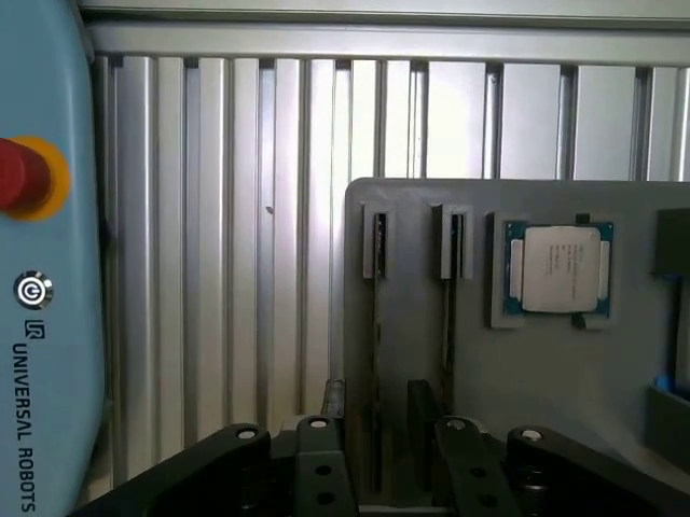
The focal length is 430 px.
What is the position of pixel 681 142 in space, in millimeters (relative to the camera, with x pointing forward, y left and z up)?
(225, -181, 65)

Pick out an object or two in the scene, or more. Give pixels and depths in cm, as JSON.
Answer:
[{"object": "processor chip", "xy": [559, 269], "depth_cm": 20.5}, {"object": "ram", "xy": [377, 312], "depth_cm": 21.7}]

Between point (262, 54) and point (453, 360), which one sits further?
point (262, 54)

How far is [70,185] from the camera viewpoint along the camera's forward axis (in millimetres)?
185

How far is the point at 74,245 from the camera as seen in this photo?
0.616 feet

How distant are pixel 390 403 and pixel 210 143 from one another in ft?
0.549

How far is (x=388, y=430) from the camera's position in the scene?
0.222m

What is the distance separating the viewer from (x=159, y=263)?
0.229 metres

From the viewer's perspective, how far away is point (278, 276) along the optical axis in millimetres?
229

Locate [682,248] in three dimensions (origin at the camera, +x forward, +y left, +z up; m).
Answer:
(0.200, -0.162, 0.007)

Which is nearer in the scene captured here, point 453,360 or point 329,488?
point 329,488

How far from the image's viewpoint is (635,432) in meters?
0.224

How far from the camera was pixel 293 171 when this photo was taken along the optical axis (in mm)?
227

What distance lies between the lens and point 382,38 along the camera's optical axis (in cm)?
22.1

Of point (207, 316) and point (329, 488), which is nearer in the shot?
point (329, 488)

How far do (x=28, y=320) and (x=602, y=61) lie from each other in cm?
31.0

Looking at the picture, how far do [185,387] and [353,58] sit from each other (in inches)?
7.84

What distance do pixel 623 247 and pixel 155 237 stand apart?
0.811 ft
